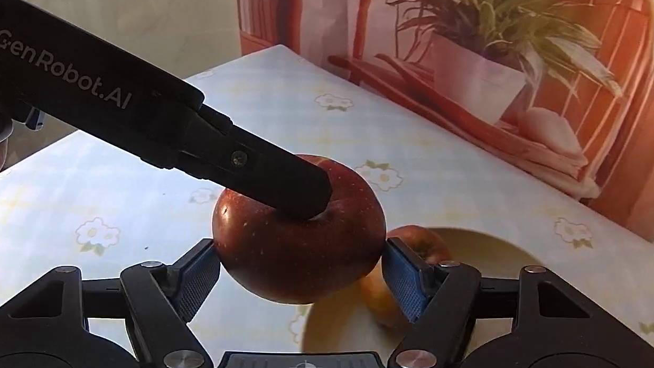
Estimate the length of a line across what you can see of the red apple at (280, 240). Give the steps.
Physical size ≈ 5.6 cm
Endpoints: (224, 266), (376, 196)
Size in the image = √((376 − 224)² + (266 − 196)²) = 167 px
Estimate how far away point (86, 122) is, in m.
0.075
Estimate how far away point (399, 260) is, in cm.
11.7
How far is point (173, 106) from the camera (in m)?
0.082
